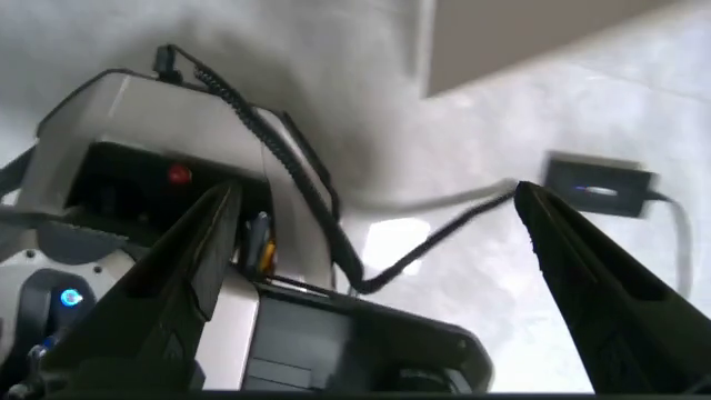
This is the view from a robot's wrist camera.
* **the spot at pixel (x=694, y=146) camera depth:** 739 mm
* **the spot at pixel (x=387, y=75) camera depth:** 724 mm
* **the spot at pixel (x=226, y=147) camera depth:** 504 mm
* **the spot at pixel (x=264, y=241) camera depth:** 511 mm
